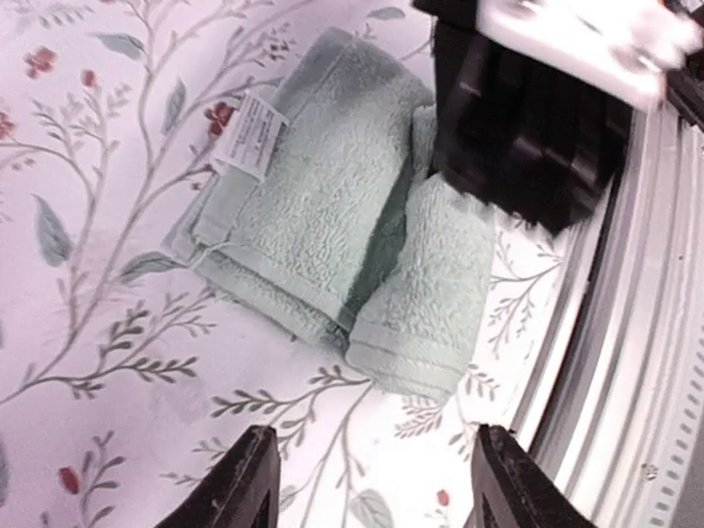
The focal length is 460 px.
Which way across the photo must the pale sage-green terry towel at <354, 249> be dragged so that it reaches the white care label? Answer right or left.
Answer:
Left
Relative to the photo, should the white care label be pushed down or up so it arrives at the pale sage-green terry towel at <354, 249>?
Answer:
Down
